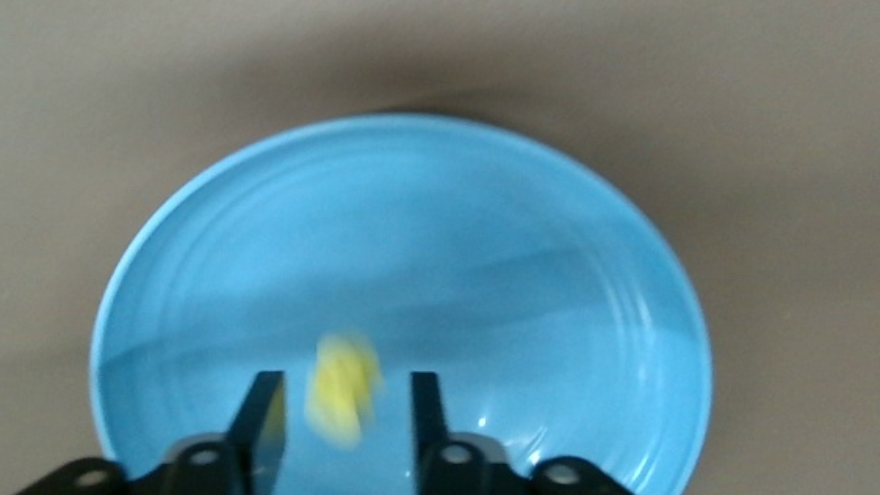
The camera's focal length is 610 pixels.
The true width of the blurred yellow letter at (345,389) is 2.2 cm.
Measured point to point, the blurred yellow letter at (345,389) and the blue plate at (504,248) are 7.4 cm apart.
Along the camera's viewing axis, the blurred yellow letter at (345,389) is 20.8 cm out.
